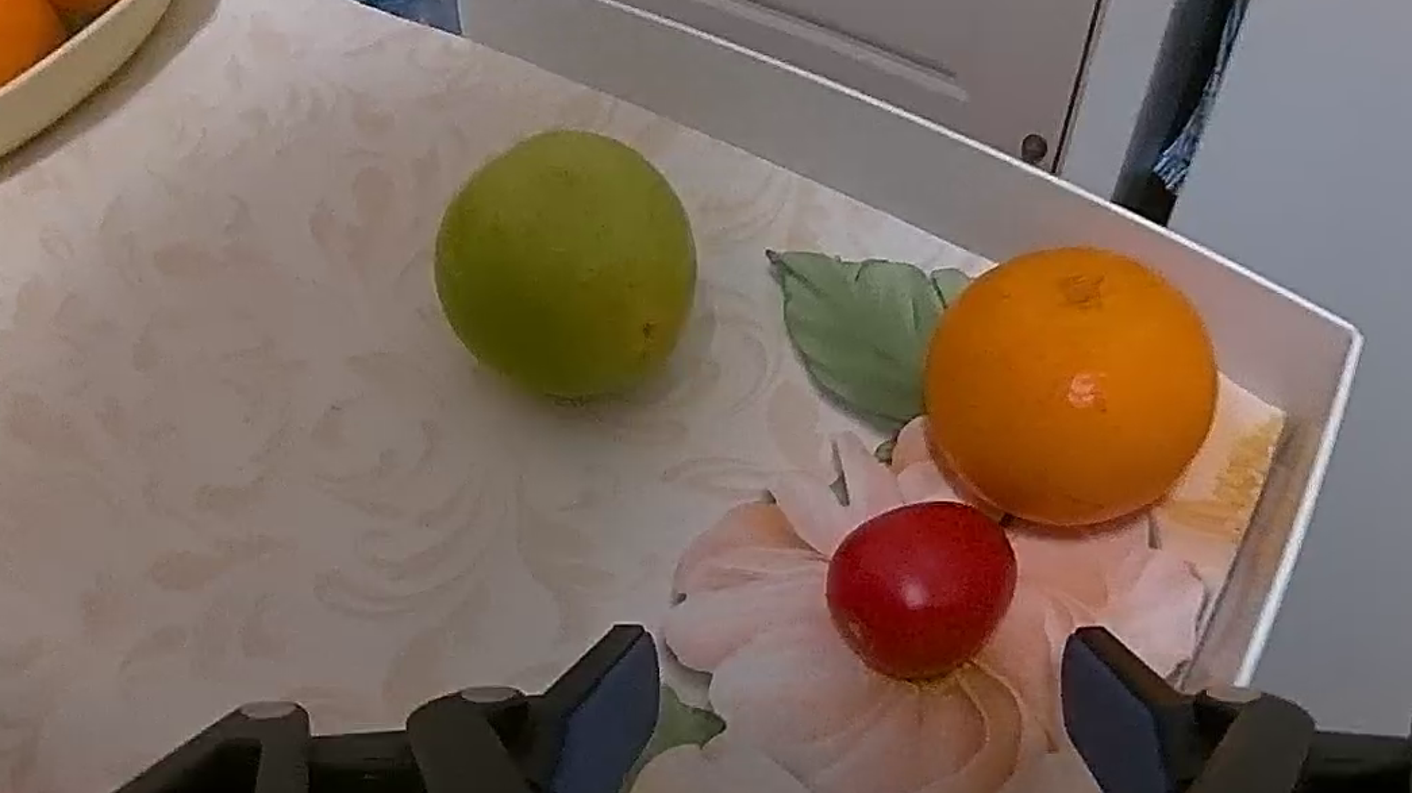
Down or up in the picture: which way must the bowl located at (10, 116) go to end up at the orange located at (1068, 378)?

down

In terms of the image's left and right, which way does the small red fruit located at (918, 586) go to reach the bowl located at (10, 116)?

left

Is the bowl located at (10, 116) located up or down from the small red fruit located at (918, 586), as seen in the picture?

up

